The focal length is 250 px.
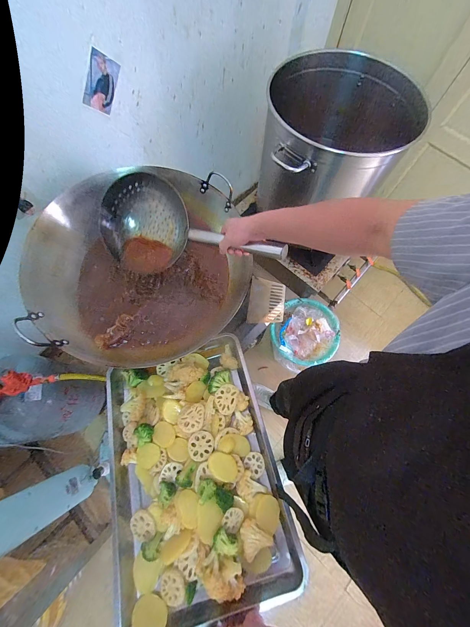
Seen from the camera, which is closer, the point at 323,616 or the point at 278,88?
the point at 323,616

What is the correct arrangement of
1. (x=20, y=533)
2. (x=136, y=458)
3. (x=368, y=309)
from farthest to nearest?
(x=368, y=309)
(x=136, y=458)
(x=20, y=533)

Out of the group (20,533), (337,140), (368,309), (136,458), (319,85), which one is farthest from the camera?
(368,309)

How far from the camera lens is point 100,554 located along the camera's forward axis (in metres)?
0.856

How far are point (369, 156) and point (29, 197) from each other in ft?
3.079

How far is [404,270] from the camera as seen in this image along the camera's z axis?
0.990 feet

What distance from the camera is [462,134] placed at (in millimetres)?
980

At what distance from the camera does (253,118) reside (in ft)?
3.802

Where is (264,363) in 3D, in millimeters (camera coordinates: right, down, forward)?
(160, 269, 1330)

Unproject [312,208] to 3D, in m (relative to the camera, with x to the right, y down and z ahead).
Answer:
(0.132, -0.181, 0.423)

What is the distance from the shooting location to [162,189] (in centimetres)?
63.4

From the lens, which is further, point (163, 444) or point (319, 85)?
point (319, 85)

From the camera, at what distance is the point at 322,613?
43.3 cm

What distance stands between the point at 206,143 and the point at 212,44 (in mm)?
319

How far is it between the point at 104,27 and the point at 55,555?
144.1 cm

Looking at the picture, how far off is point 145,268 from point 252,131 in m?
0.993

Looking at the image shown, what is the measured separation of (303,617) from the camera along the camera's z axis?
16.79 inches

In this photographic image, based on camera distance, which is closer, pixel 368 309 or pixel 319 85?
pixel 319 85

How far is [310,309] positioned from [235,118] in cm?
93.4

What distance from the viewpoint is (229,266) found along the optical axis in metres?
0.734

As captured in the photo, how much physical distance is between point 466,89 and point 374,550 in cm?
133.1

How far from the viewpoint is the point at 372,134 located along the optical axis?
102.6 cm

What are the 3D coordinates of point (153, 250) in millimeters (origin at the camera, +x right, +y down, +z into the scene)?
(-223, -174, 677)
